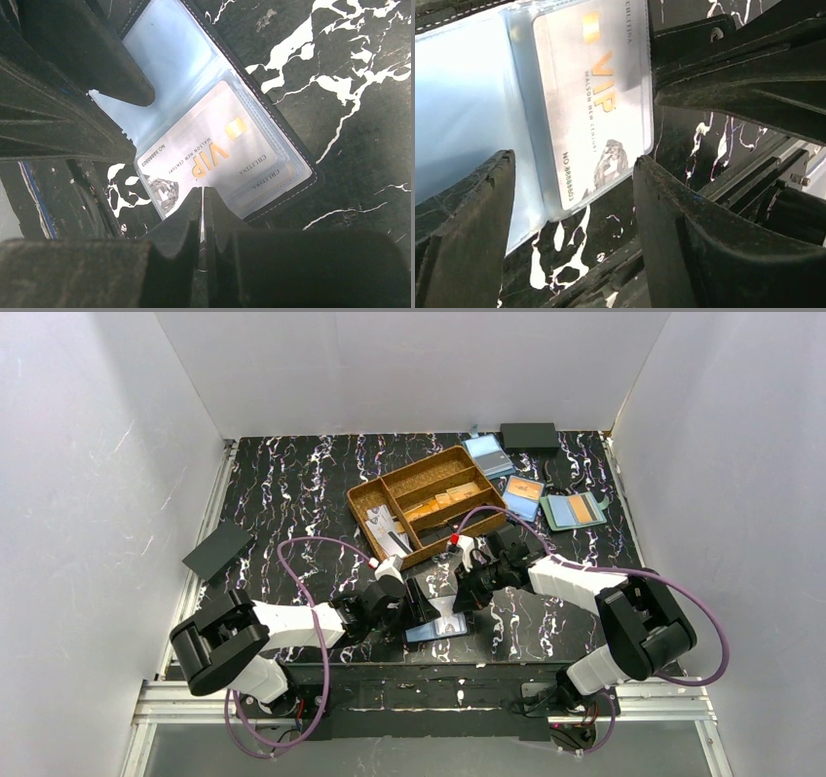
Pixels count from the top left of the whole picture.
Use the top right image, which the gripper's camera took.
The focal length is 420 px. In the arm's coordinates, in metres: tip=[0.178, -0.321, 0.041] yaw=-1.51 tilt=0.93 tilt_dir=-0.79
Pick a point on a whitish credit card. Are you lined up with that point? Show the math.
Whitish credit card: at (592, 86)
Going straight down, the gripper lands at: (539, 148)
Gap right in the picture ≈ 0.027 m
Gap up in the picture ≈ 0.020 m
Picture right, in the arm's axes = (cos(yaw), sin(yaw)) = (cos(-1.51), sin(-1.51)) = (0.061, -0.998)
Picture up, in the arm's axes = (-sin(yaw), cos(yaw)) = (0.998, 0.061)
Move = gap right × picture right + gap up × picture up = 0.027 × (0.061, -0.998) + 0.020 × (0.998, 0.061) = (0.022, -0.026) m
New position = tip + move = (0.178, -0.321) + (0.022, -0.026) = (0.200, -0.347) m
Distance to move = √(0.022² + (-0.026)²) = 0.034 m
Lined up (within 0.02 m)? 0.034 ≥ 0.02, so no
